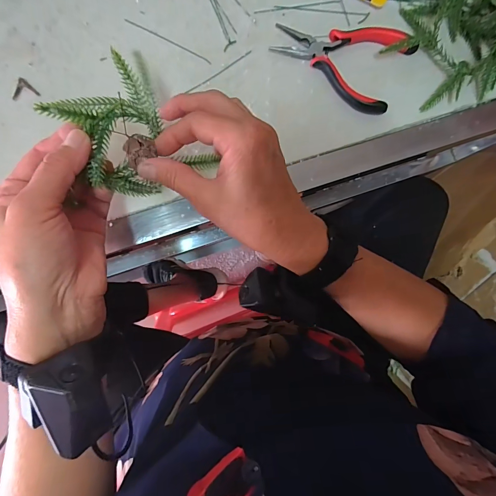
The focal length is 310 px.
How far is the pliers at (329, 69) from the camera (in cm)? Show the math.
Edges: (276, 24), (386, 110)
True size across the line of sight: about 13.7 cm
Apparent size = sqrt((386 - 276)^2 + (110 - 24)^2) = 140 px
Distance from the camera = focal length * true size / apparent size = 310 * 13.7 / 140 = 30.3 cm
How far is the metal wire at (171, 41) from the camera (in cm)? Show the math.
Edges: (124, 19), (211, 62)
True size across the line of sight: about 9.3 cm
Apparent size = sqrt((211 - 124)^2 + (62 - 19)^2) = 97 px
Distance from the camera = focal length * true size / apparent size = 310 * 9.3 / 97 = 29.7 cm
